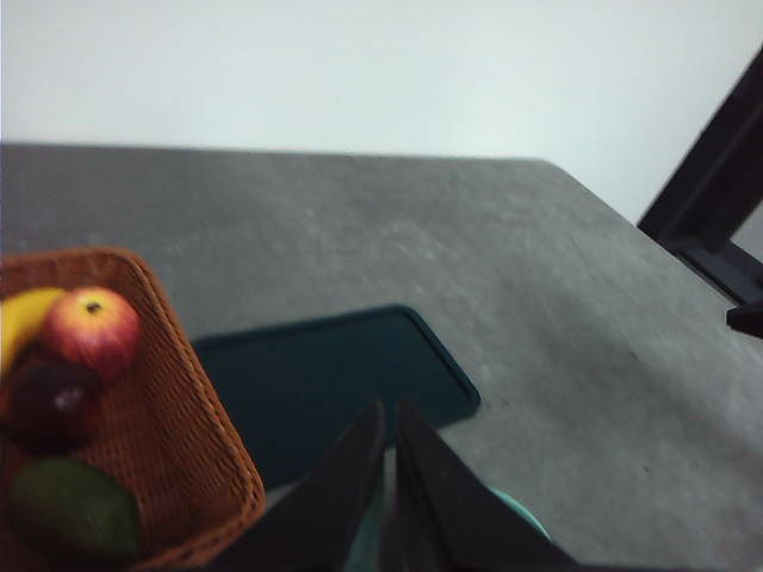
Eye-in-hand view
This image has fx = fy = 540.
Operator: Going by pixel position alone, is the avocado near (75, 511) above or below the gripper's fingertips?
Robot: Below
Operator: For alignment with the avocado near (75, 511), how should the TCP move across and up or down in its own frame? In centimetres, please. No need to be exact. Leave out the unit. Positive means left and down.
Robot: (19, 17)
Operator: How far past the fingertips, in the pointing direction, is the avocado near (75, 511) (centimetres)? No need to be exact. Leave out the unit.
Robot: 15
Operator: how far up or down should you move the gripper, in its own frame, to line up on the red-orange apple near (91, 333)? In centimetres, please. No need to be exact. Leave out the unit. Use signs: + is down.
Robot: 10
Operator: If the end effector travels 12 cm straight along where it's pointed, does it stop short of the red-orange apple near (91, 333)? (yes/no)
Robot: Yes
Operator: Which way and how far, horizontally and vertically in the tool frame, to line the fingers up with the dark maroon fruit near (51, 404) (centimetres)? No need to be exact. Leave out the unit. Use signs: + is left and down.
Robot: (22, 13)
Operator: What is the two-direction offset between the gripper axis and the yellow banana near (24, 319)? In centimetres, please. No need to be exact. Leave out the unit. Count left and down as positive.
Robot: (28, 10)
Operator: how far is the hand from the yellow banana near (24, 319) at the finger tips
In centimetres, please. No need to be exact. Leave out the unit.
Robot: 40
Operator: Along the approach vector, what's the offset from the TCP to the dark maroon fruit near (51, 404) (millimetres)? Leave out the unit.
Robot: 202
